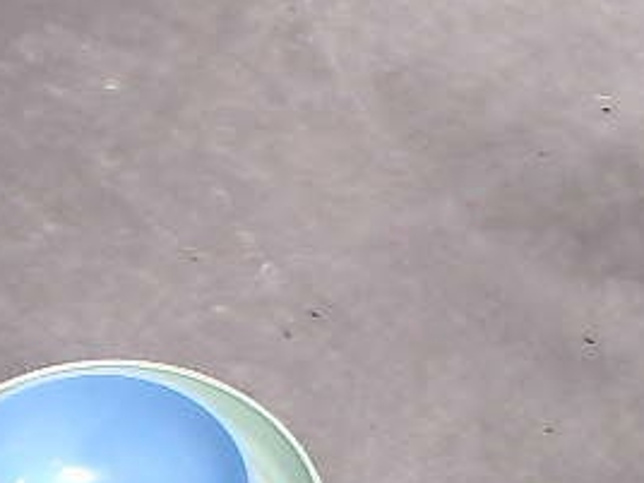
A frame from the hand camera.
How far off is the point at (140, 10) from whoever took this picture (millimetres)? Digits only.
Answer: 866
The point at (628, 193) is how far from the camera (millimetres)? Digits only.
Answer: 773
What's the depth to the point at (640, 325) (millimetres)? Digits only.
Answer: 670
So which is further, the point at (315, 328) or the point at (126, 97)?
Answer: point at (126, 97)
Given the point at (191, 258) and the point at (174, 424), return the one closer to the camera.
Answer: point at (174, 424)
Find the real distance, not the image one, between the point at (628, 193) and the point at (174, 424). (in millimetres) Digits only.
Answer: 395
